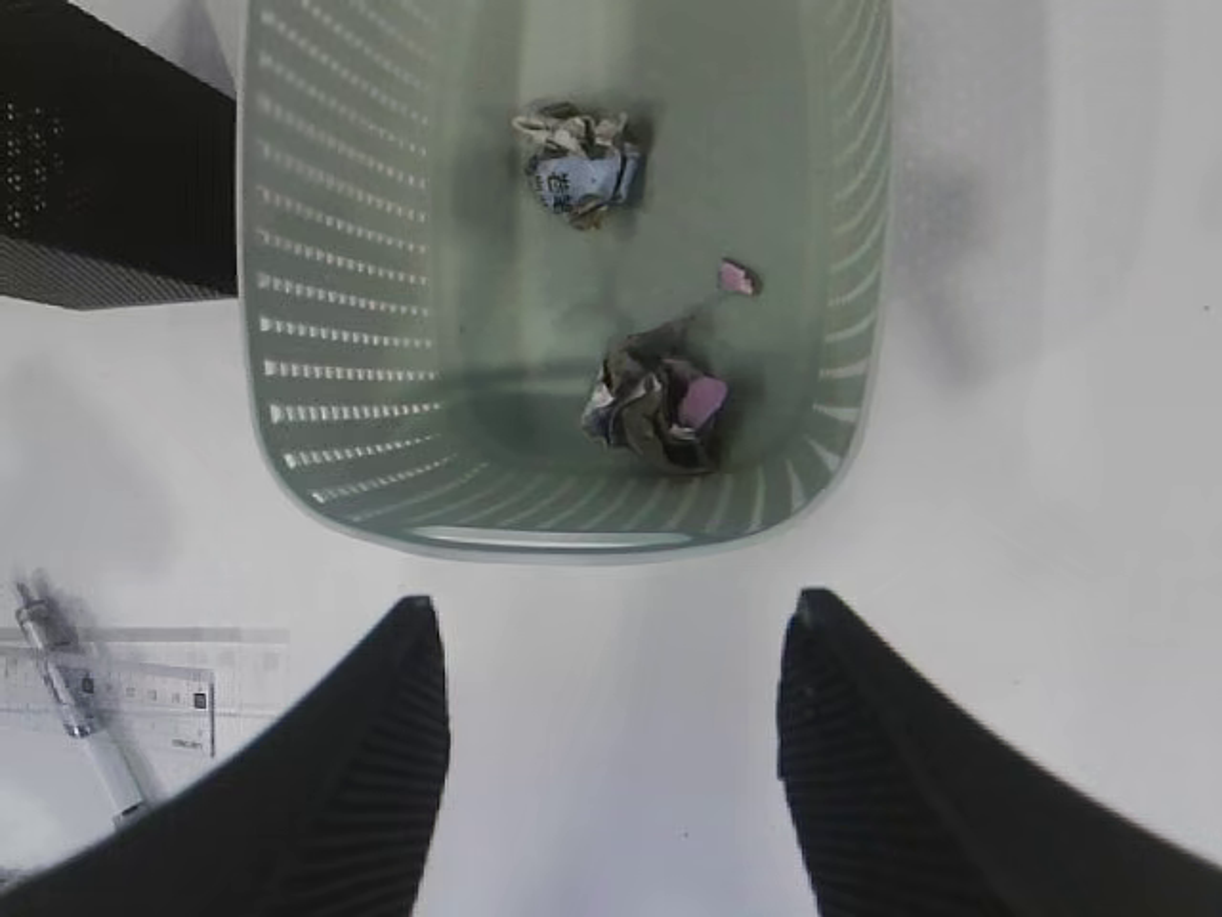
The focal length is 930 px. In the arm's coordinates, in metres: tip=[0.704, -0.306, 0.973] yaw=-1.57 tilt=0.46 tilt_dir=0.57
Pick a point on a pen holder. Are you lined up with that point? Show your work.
Pen holder: at (96, 172)
Going straight down, the gripper lands at: (719, 498)
Offset right in the picture ≈ -0.179 m
Offset up in the picture ≈ 0.090 m
Picture right, in the arm's axes = (cos(yaw), sin(yaw)) = (cos(-1.57), sin(-1.57)) = (0.001, -1.000)
Picture up, in the arm's axes = (-sin(yaw), cos(yaw)) = (1.000, 0.001)
Move = offset right × picture right + offset up × picture up = -0.179 × (0.001, -1.000) + 0.090 × (1.000, 0.001) = (0.090, 0.179) m
Goal = tip + move = (0.704, -0.306) + (0.090, 0.179) = (0.794, -0.127) m
Distance to move = √(0.090² + 0.179²) = 0.200 m
Lined up (within 0.02 m)? 0.200 ≥ 0.02, so no
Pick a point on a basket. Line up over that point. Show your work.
Basket: at (573, 516)
Going straight down, the gripper lands at: (719, 498)
Offset right in the picture ≈ -0.039 m
Offset up in the picture ≈ -0.005 m
Picture right, in the arm's axes = (cos(yaw), sin(yaw)) = (cos(-1.57), sin(-1.57)) = (0.001, -1.000)
Picture up, in the arm's axes = (-sin(yaw), cos(yaw)) = (1.000, 0.001)
Move = offset right × picture right + offset up × picture up = -0.039 × (0.001, -1.000) + (-0.005) × (1.000, 0.001) = (-0.005, 0.039) m
Goal = tip + move = (0.704, -0.306) + (-0.005, 0.039) = (0.699, -0.267) m
Distance to move = √((-0.005)² + 0.039²) = 0.039 m
Lined up already (within 0.02 m)? 0.039 ≥ 0.02, so no
